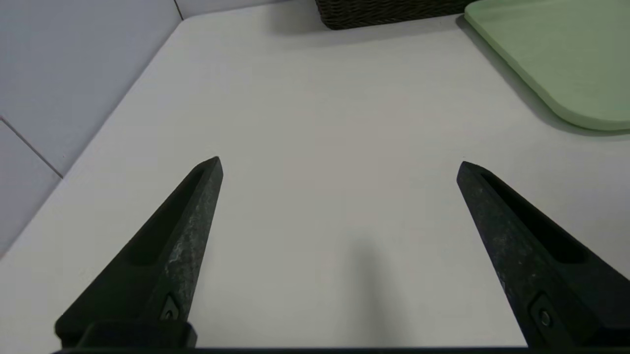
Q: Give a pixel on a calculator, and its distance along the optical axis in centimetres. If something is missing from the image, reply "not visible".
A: not visible
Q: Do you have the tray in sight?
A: Yes.
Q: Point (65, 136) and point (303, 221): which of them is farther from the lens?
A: Point (65, 136).
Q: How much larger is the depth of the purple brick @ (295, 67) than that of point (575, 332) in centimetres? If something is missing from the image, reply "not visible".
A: not visible
